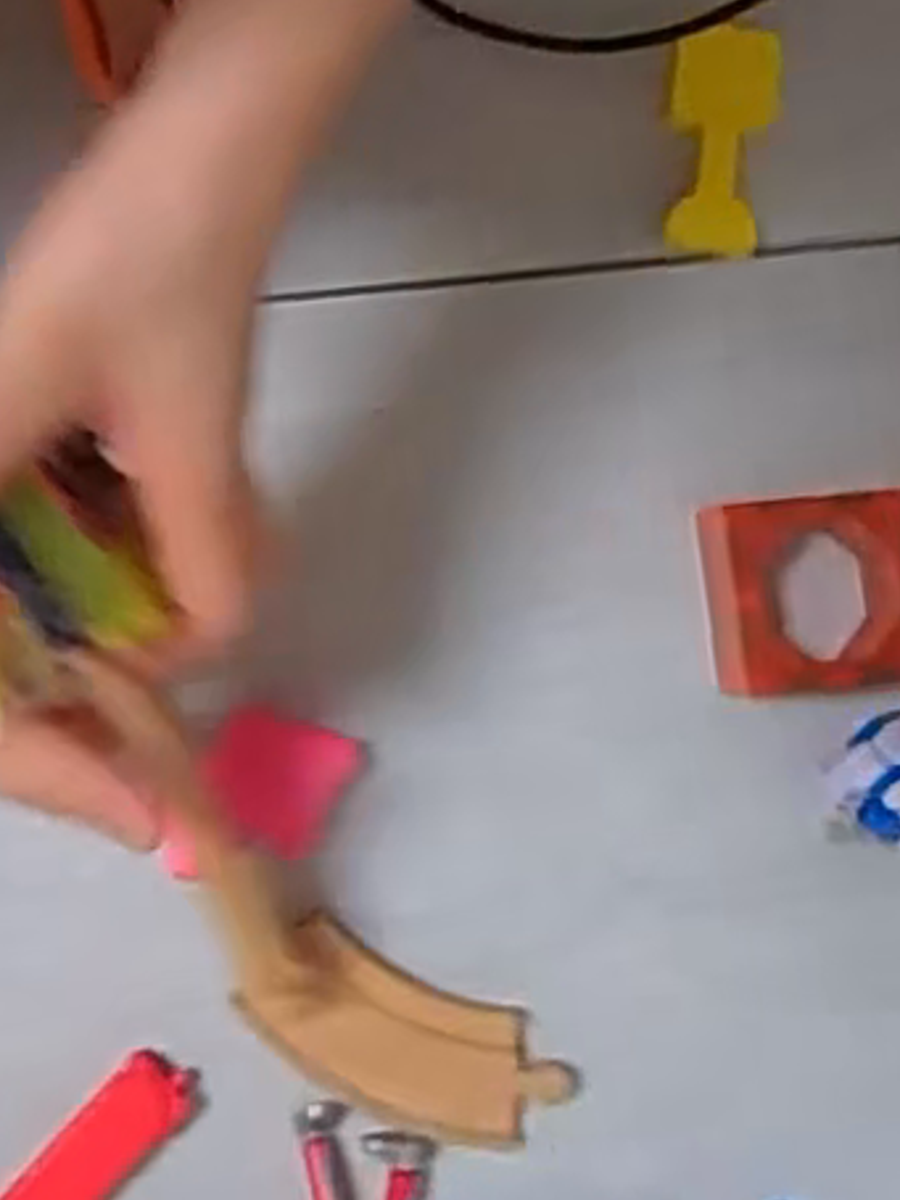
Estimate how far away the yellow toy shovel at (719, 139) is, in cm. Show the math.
Edges: (725, 24), (719, 260)
True span ≈ 7.9 cm
Span in the image = sqrt((725 - 719)^2 + (260 - 24)^2) = 236 px
Focal length ≈ 1670 px
Depth = focal length * true span / span in the image = 1670 * 7.9 / 236 = 55.9 cm
